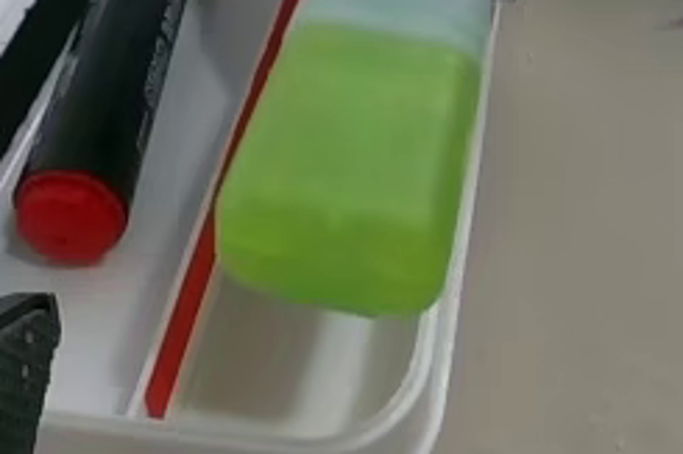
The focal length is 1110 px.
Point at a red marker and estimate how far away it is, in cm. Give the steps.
Location: (110, 43)
Edge pixels: (76, 38), (167, 63)
Size in the image = sqrt((167 - 76)**2 + (63 - 38)**2) = 94 px
Physical size ~ 1.7 cm
Depth = focal length * physical size / size in the image = 1110 * 1.7 / 94 = 20.1 cm
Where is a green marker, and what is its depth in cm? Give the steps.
Location: (372, 73)
Edge pixels: (285, 33), (484, 77)
Size in the image = sqrt((484 - 285)**2 + (77 - 33)**2) = 204 px
Physical size ~ 2.7 cm
Depth = focal length * physical size / size in the image = 1110 * 2.7 / 204 = 14.7 cm
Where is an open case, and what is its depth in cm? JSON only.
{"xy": [299, 433], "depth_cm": 16.4}
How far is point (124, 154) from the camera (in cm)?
18.6
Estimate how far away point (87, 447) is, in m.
0.157
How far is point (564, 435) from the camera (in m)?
0.160
